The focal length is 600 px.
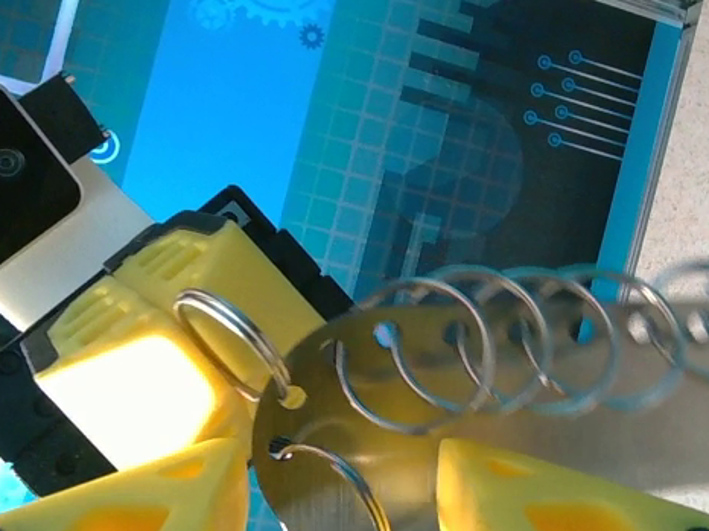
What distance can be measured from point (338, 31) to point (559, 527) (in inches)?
28.37

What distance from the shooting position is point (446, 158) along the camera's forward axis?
751 mm

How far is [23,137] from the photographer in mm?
157

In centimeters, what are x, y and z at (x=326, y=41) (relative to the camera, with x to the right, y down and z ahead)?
(-3.4, -27.3, 71.7)

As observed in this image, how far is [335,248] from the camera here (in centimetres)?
73.6

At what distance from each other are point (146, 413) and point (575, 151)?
765mm

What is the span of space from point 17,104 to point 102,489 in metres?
0.125

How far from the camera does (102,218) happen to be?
0.173m

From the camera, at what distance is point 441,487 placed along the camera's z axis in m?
0.089

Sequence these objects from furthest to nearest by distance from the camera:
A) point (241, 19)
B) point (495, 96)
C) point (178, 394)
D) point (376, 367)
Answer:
1. point (495, 96)
2. point (241, 19)
3. point (376, 367)
4. point (178, 394)

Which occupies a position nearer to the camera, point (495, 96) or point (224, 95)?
point (224, 95)

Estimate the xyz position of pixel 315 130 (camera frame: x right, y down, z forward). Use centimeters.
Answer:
(-4.8, -16.6, 72.2)

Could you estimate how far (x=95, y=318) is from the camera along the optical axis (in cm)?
12.6

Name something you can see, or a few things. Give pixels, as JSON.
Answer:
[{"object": "keyring", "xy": [315, 446]}]

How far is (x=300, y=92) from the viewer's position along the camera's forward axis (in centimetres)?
71.6

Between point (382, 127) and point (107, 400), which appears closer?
point (107, 400)

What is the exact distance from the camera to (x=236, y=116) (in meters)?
0.705

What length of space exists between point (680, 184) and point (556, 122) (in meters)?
0.180
